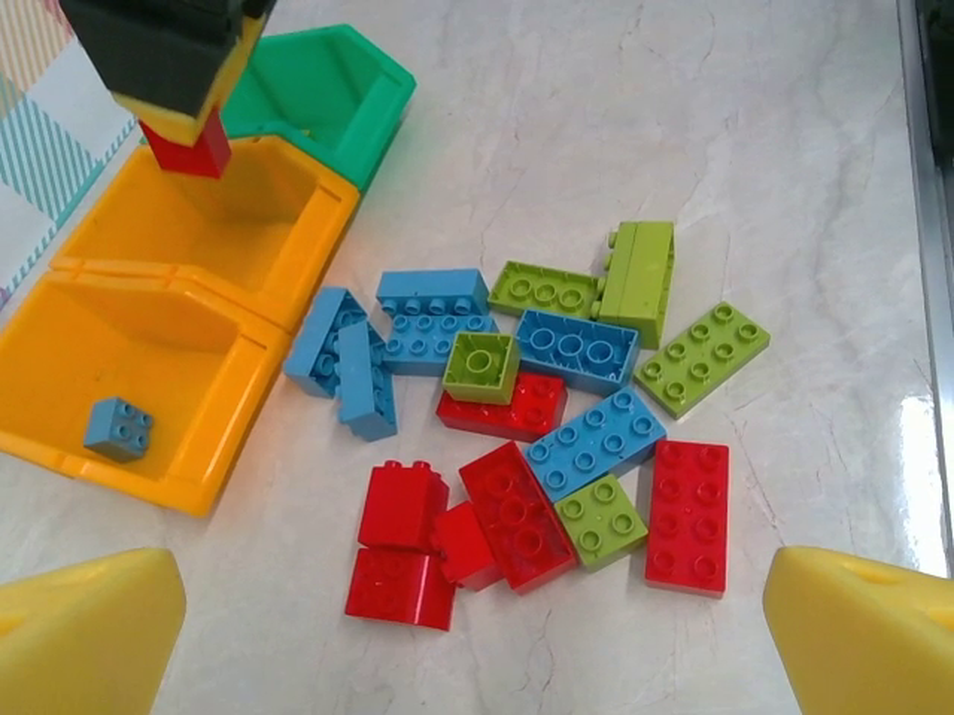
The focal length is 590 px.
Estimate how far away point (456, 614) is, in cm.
27.9
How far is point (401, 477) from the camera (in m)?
0.29
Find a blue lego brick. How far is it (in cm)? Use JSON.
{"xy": [588, 353], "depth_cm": 30.3}
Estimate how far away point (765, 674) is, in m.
0.23
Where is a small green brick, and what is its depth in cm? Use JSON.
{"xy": [723, 338], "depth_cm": 29.8}
